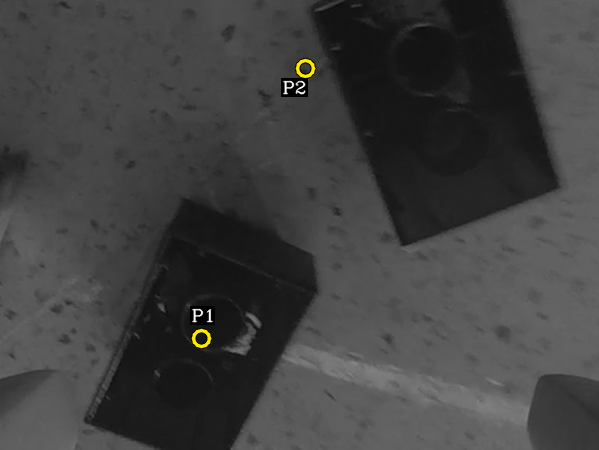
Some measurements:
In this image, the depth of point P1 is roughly 12 centimetres.
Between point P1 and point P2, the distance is 6 centimetres.
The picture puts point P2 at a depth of 12 centimetres.
